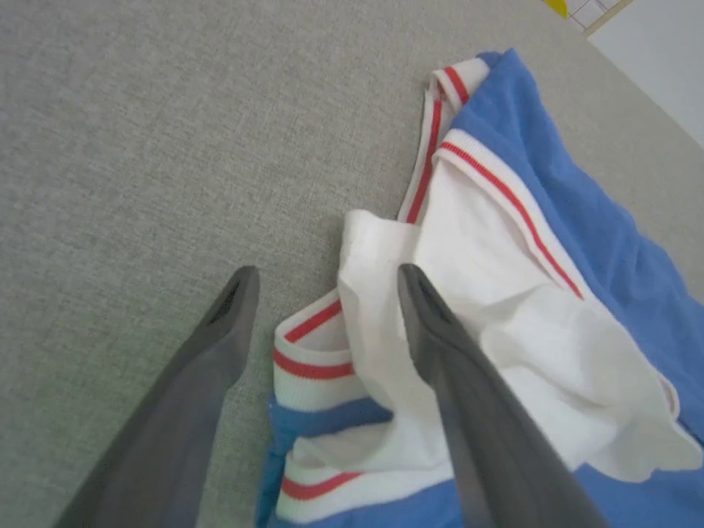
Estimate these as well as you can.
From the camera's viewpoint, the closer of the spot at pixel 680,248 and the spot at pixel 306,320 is the spot at pixel 306,320.
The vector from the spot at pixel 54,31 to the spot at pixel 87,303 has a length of 97 mm.
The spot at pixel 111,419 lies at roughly 100 mm from the camera.
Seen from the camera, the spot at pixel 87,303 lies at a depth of 100 mm.
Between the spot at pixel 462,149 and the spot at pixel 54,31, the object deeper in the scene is the spot at pixel 462,149.
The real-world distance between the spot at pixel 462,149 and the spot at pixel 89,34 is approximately 159 mm.
